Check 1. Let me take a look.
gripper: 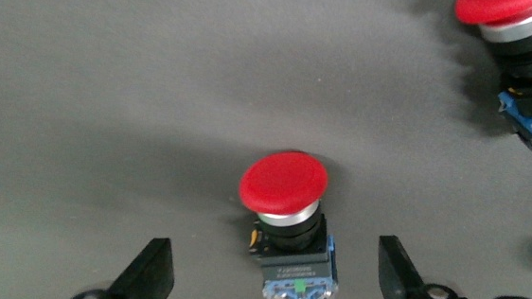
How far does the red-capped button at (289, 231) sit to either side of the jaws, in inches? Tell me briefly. About 0.2 inches right, I think.
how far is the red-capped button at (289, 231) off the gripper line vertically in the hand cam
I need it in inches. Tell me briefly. 0.6 inches up in the wrist view.
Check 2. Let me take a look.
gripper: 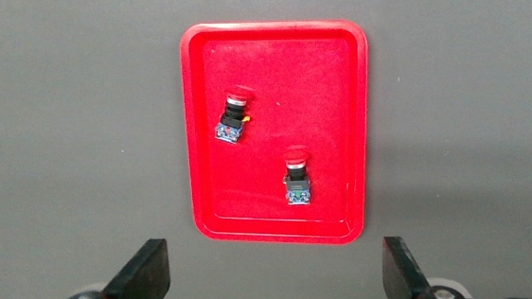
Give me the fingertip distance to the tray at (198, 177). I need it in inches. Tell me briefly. approx 17.2 inches
